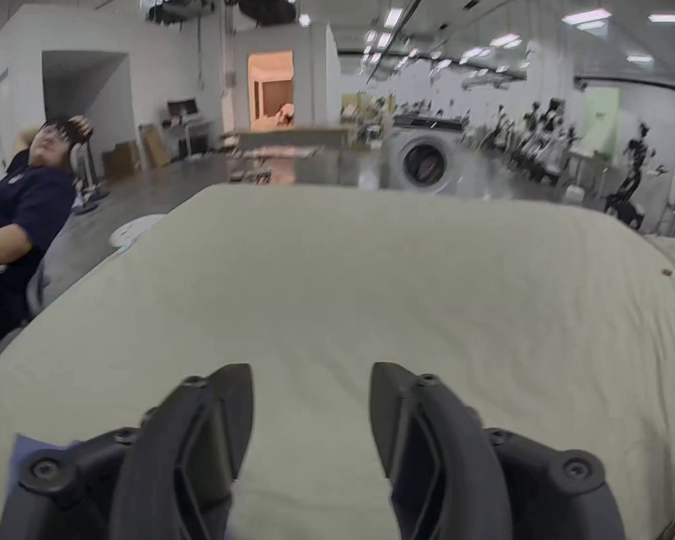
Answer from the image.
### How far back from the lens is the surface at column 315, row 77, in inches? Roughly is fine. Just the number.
214

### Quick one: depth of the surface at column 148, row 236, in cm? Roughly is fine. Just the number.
60

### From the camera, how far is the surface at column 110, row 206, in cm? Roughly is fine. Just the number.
248

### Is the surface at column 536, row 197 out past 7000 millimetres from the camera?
No

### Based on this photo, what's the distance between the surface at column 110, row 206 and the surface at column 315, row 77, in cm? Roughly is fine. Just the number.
529

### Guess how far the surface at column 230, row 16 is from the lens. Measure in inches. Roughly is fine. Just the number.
168

